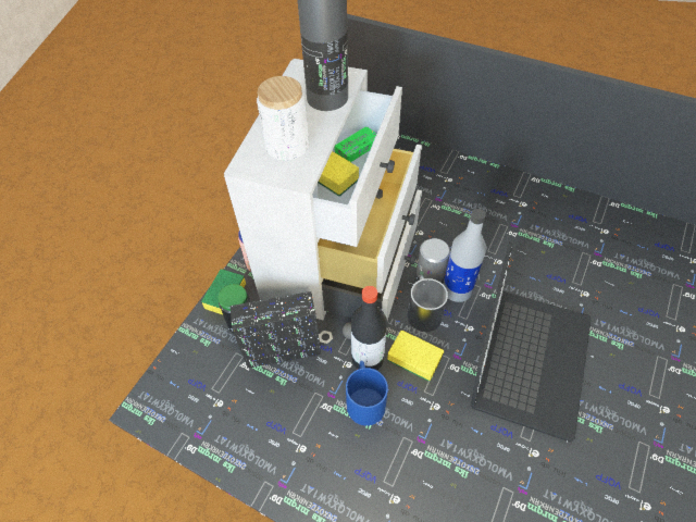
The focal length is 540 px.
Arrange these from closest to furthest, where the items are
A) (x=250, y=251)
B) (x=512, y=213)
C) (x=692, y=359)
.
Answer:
(x=250, y=251), (x=692, y=359), (x=512, y=213)

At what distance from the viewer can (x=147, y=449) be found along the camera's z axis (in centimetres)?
202.0

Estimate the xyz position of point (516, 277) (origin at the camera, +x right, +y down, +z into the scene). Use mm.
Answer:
(434, 44, 1434)

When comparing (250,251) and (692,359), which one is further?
(692,359)

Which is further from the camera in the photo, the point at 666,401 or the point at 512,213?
the point at 512,213

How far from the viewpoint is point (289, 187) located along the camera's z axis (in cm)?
99.4

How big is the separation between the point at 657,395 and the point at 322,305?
777 millimetres

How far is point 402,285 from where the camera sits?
56.12 inches

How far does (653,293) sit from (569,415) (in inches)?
16.73

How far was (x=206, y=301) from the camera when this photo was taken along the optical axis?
1.362 metres

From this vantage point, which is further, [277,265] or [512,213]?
[512,213]

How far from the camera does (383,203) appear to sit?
1.366 m

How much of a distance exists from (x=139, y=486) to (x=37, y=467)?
414mm

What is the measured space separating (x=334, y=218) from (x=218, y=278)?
48.7 centimetres

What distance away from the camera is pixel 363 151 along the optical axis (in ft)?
4.082

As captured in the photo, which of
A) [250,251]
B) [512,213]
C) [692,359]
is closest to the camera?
[250,251]

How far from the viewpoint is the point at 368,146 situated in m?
1.242

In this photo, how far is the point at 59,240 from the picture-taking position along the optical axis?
2604 millimetres

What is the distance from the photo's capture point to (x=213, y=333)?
1.352m

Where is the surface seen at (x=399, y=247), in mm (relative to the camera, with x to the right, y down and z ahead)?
(123, -33, 1309)

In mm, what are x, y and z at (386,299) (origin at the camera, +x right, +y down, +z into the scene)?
(87, 87, 1232)

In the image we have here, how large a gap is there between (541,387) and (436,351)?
0.794 ft

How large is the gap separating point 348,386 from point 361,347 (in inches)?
3.53
